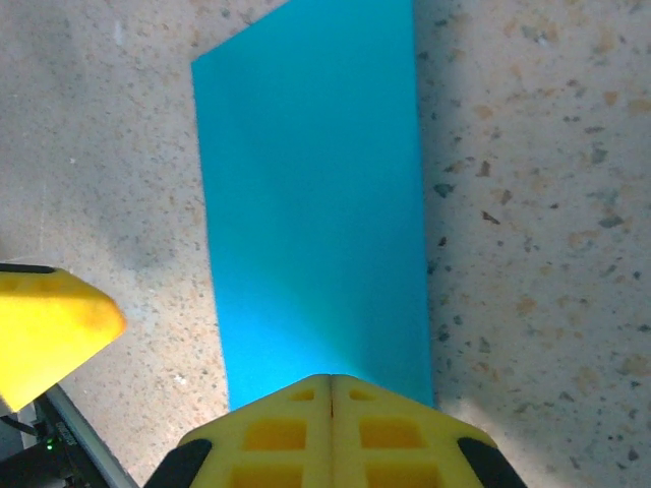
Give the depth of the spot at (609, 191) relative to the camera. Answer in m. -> 0.068m
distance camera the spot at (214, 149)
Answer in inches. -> 5.6in
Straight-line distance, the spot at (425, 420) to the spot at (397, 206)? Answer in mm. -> 48mm
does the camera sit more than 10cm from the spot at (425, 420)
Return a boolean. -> false
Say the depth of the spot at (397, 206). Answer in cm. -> 9.5cm
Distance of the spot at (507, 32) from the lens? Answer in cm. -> 7.4cm
